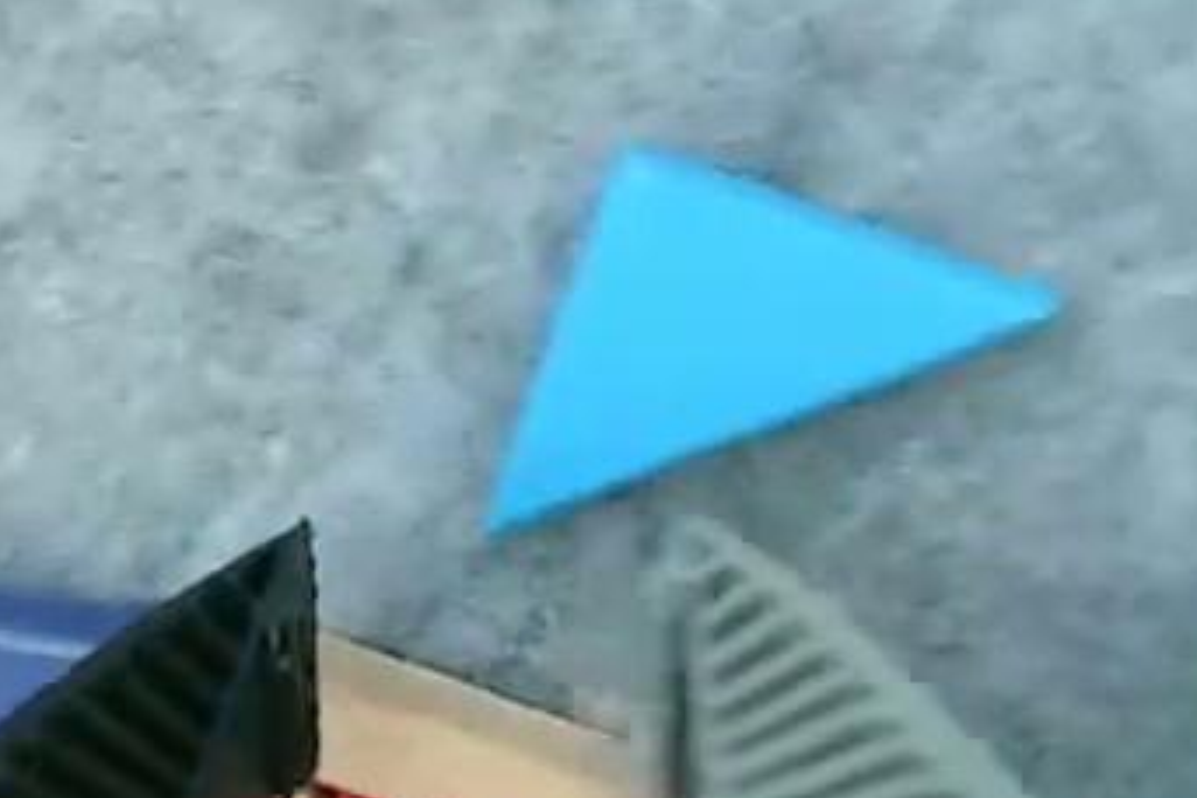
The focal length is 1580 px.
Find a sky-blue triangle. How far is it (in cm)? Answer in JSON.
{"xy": [729, 309], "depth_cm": 12.1}
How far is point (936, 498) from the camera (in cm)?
13.2
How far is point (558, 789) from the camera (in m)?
0.135
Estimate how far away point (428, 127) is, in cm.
12.7
